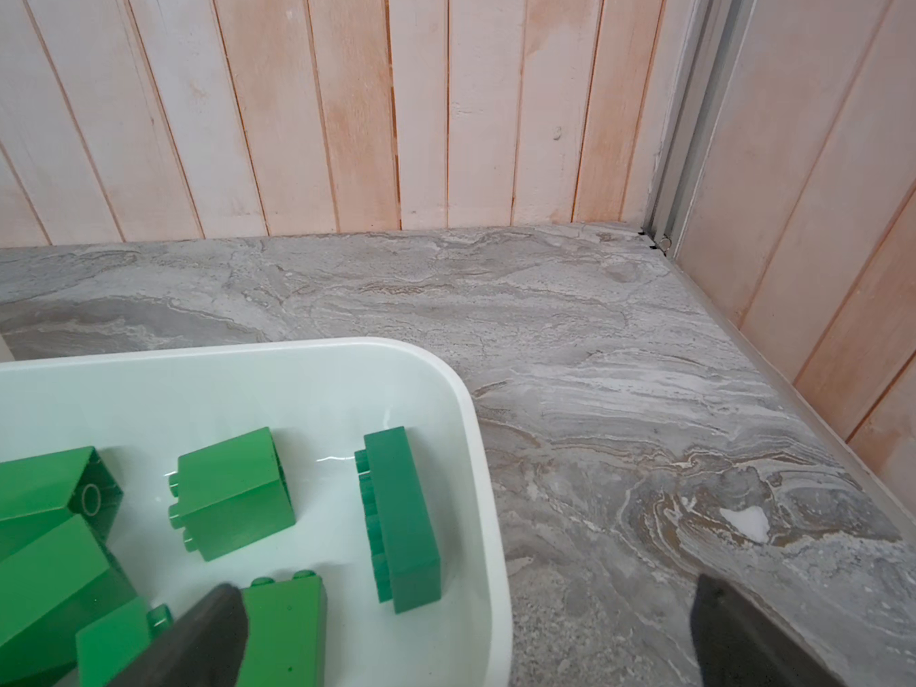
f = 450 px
Can you tell me if the green lego at (228, 509) is right or left of the green brick at (400, 534) in this shot?
left
Does the green brick at (400, 534) measure more than 5 cm in width? True or false?
false
